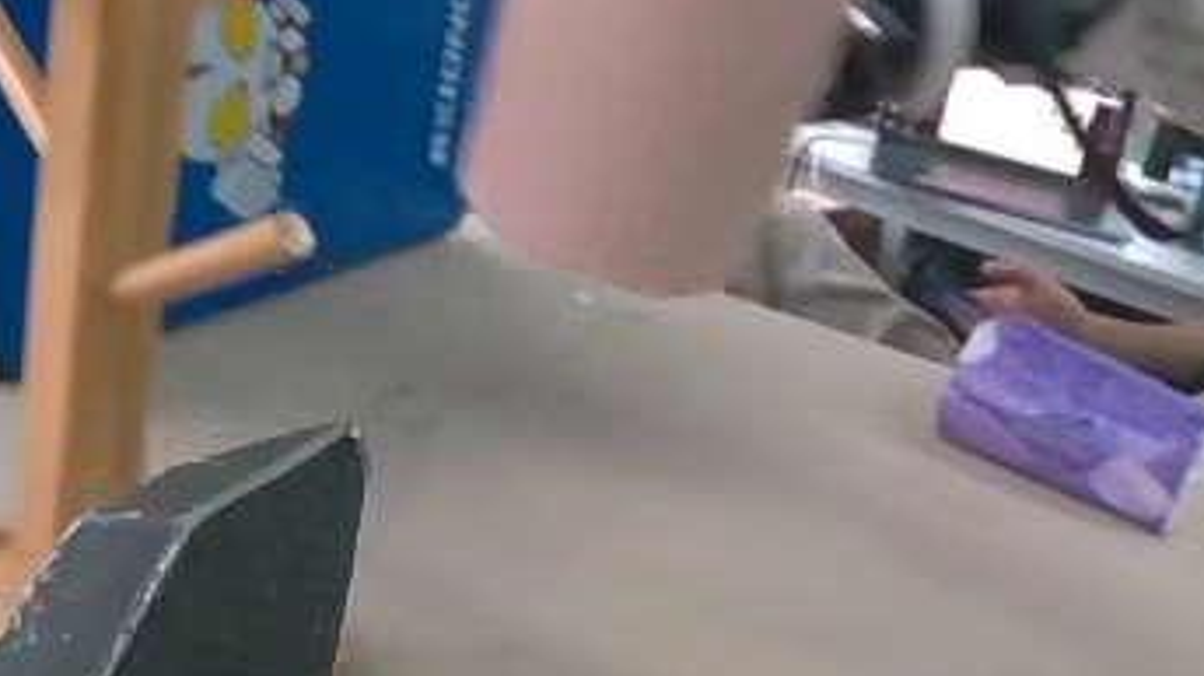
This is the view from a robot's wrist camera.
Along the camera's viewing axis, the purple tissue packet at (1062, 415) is 65.5 centimetres out.
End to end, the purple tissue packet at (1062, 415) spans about 12.4 centimetres.
